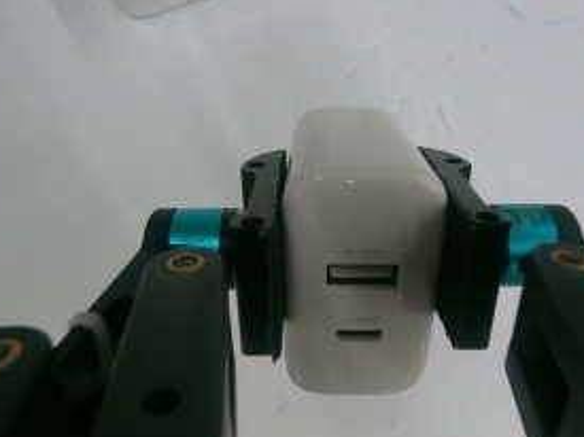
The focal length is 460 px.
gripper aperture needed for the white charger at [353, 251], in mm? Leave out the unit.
30

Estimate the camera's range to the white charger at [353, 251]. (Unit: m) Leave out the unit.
0.091

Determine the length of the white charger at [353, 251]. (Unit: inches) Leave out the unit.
2.7

